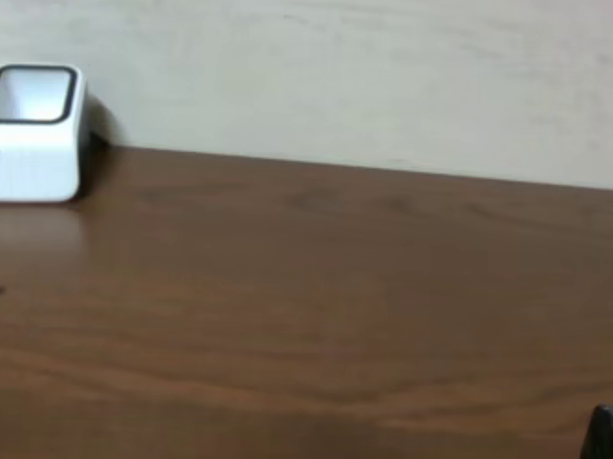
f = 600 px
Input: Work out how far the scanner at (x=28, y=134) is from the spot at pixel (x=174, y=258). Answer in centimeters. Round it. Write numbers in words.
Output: sixteen centimetres
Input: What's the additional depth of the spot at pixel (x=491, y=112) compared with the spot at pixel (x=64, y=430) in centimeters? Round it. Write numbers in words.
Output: twenty-nine centimetres
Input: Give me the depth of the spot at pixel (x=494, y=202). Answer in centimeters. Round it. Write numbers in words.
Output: fifty-eight centimetres
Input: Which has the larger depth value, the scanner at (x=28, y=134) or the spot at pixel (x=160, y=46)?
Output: the spot at pixel (x=160, y=46)
